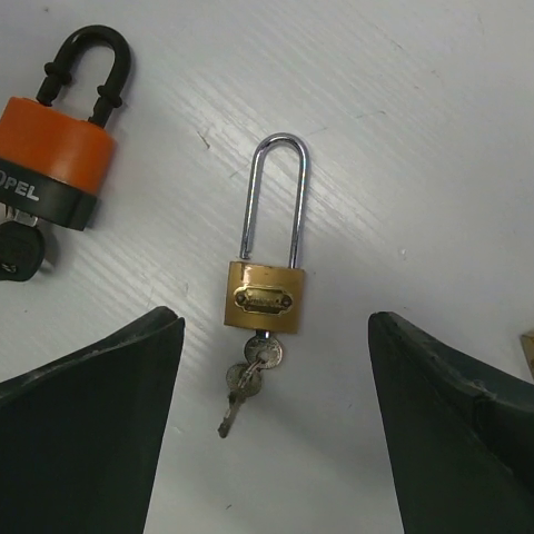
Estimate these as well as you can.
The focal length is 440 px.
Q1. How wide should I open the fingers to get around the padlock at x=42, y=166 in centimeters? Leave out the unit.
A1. 4.1

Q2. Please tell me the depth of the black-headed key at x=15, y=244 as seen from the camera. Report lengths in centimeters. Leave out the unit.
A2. 17.5

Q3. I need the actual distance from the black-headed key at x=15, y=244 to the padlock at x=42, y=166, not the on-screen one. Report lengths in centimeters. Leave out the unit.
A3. 3.5

